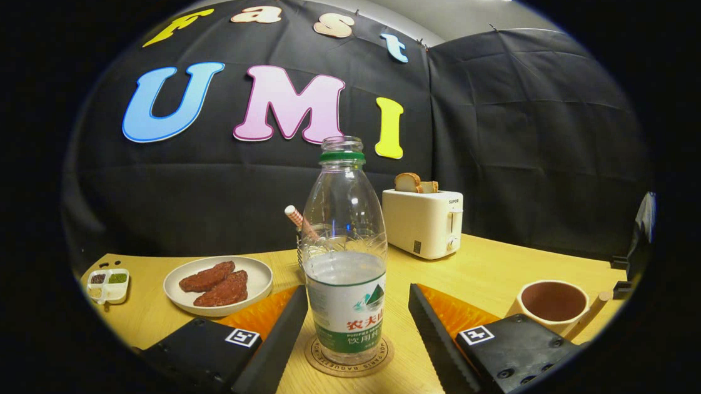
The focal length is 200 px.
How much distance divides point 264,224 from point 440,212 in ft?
1.405

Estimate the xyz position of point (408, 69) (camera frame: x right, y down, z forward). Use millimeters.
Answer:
(286, -775, 848)

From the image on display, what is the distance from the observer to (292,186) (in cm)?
54.5

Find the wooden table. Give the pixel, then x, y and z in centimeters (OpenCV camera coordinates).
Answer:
(499, 265), at (32.0, 16.8, 33.2)

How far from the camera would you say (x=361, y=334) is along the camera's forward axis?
0.116 meters

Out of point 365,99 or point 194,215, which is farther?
point 365,99

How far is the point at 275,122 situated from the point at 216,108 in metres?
0.179

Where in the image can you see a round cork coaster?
[349,371]

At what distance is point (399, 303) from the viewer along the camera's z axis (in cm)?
25.3

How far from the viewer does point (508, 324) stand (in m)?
0.054

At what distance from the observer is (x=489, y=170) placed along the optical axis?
30.76 inches

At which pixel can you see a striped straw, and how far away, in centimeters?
(306, 227), 12.9 centimeters

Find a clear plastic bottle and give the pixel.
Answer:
[344, 265]

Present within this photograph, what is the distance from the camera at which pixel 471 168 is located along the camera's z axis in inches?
33.29

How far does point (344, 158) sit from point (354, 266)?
0.078 meters

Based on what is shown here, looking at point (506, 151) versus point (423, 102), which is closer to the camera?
point (506, 151)

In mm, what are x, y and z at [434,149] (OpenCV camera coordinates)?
(421, -282, 956)

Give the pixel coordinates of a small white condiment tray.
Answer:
[107, 284]

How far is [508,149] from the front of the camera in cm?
70.4

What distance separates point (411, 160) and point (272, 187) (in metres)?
0.595

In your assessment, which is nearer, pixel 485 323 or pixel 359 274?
pixel 485 323

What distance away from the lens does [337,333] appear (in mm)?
116
